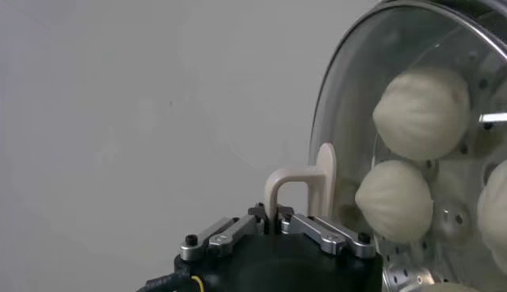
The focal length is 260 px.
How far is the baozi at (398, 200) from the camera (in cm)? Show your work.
True span ≈ 6.8 cm
Edge pixels: (372, 227), (422, 177)
Span in the image = √((422 - 372)² + (227 - 177)²) = 71 px
Depth = focal length · true span / span in the image = 260 · 6.8 / 71 = 24.9 cm
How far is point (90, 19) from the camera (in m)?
0.480
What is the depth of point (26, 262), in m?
0.490
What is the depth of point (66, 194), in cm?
48.9
